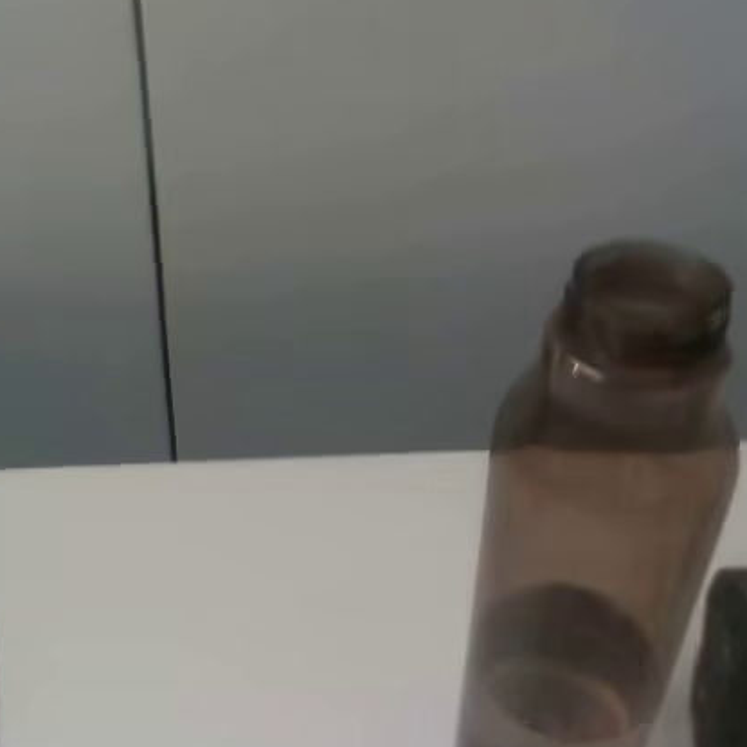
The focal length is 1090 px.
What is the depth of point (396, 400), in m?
0.679
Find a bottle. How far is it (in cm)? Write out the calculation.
Location: (614, 438)
Opposite edges: (486, 503), (719, 530)
Size in the image = sqrt((719 - 486)**2 + (530 - 503)**2) = 235 px
Actual size ~ 6.0 cm
Depth = focal length * actual size / size in the image = 1090 * 6.0 / 235 = 27.8 cm
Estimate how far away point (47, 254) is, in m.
0.617
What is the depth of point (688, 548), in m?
0.279
